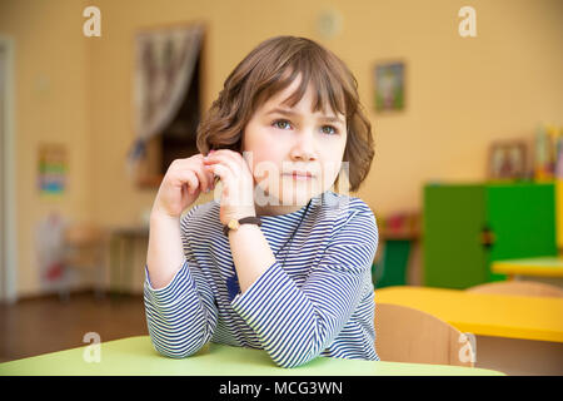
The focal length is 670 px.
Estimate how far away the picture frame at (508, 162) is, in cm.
463.3
